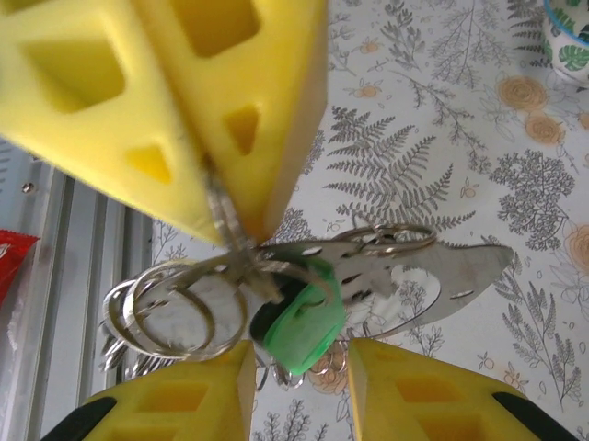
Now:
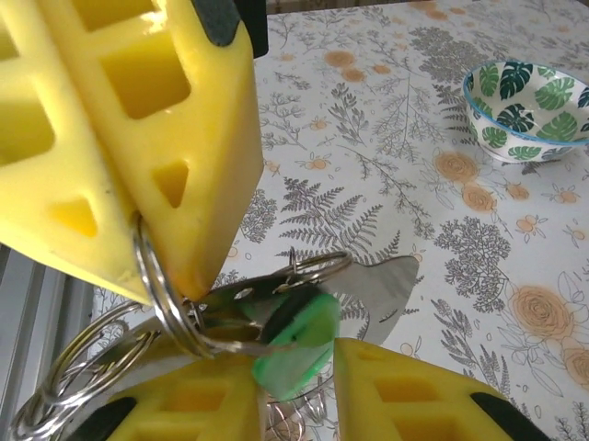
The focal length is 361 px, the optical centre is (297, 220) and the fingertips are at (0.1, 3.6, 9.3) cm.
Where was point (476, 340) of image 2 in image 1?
[525, 277]
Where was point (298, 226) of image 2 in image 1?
[346, 158]
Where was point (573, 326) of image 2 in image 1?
out of view
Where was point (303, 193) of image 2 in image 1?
[351, 123]
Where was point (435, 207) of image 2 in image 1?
[494, 139]
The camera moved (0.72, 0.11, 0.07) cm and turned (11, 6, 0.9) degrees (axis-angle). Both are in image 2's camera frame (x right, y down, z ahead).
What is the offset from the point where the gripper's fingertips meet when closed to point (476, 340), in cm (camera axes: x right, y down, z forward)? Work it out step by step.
Same point in image 1: (525, 277)
Lens distortion: small
With the camera's turn undone = (525, 277) rotated by (-11, -6, -0.9) degrees = (486, 342)
Disparity in x = 486 - 476 = 10 px
Pixels from centre = 486 - 297 = 189 px
Depth = (focal length * move right - pixels from centre * move ahead) / disparity = (361 * 0.72 - 189 * 0.07) / 10 = (259.92 - 13.23) / 10 = 246.69 / 10 = 24.7 cm
Right of the camera ~ 12.4 cm
Down from the camera ~ 8.3 cm
Offset = (right, down, depth) - fingertips = (12.4, 8.3, 24.7) - (0.1, 3.6, 9.3) = (12.3, 4.7, 15.4) cm
Between the fingers? no
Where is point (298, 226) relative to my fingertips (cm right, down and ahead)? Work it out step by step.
Same point in image 1: (346, 158)
Lens distortion: small
With the camera's turn undone = (346, 158) rotated by (-11, -6, -0.9) degrees = (307, 228)
Disparity in x = 307 - 298 = 9 px, too small to triangulate
Estimated depth ~ 29.6 cm
Right of the camera = (x - centre x) * depth / focal length = (298 - 297) * 29.6 / 361 = 0.1 cm
Down from the camera = (y - centre y) * depth / focal length = (226 - 220) * 29.6 / 361 = 0.5 cm
Offset = (right, down, depth) - fingertips = (0.1, 0.5, 29.6) - (0.1, 3.6, 9.3) = (0.0, -3.1, 20.3) cm
Between the fingers? no
